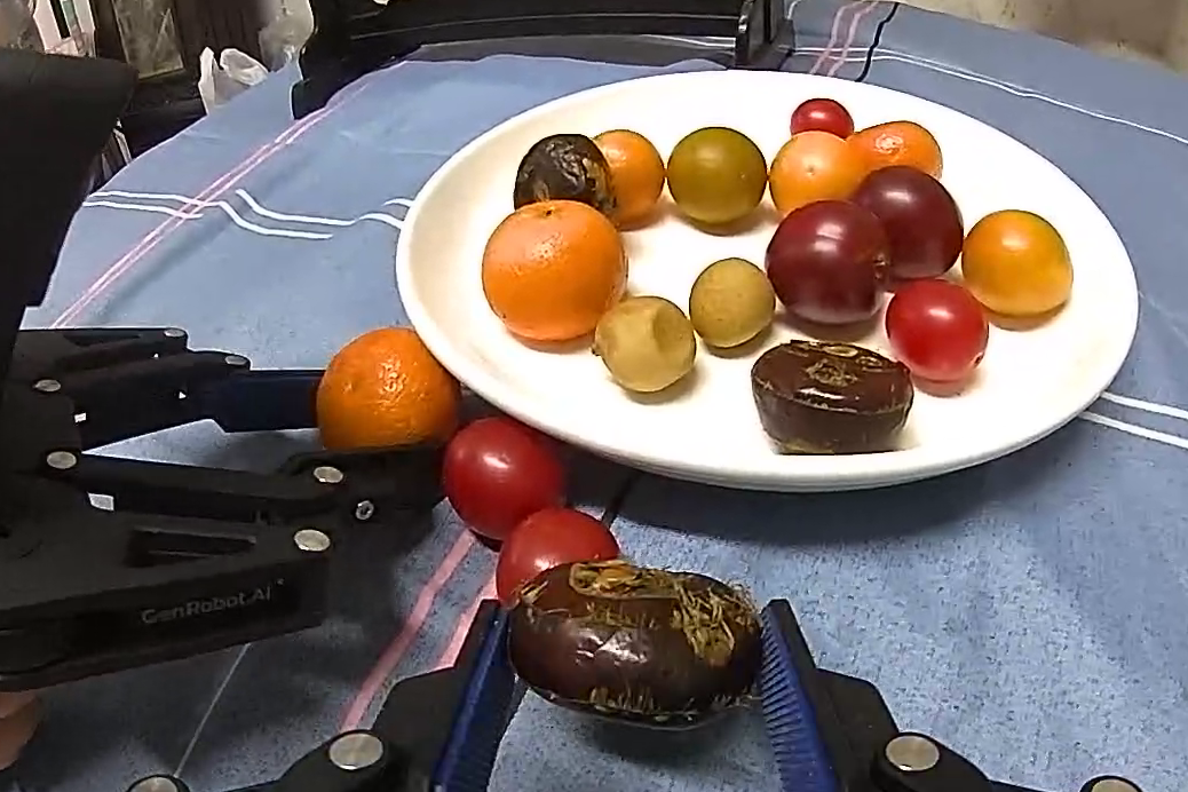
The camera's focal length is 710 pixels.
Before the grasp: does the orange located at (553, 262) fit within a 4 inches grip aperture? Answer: yes
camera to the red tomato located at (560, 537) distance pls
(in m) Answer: 0.150
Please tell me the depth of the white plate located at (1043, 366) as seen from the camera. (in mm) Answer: 191
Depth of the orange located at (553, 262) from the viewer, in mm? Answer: 197
